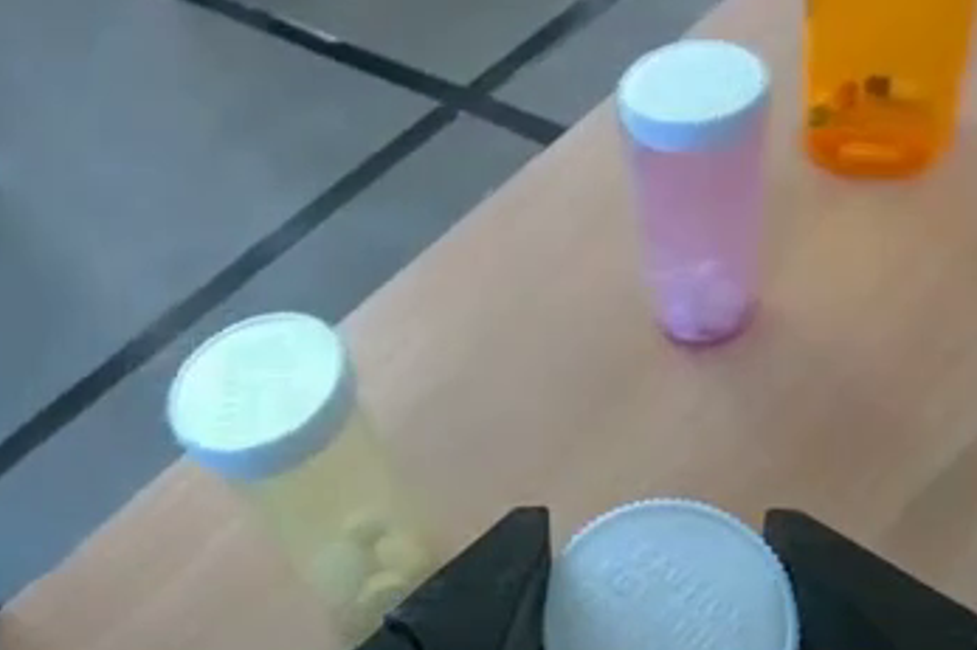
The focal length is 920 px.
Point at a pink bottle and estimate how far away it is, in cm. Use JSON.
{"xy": [691, 97], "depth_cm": 16.5}
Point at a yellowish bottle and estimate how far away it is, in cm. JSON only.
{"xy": [674, 637], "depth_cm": 9.0}
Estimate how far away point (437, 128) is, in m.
2.02
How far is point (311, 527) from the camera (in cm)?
14.4
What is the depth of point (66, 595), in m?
0.19
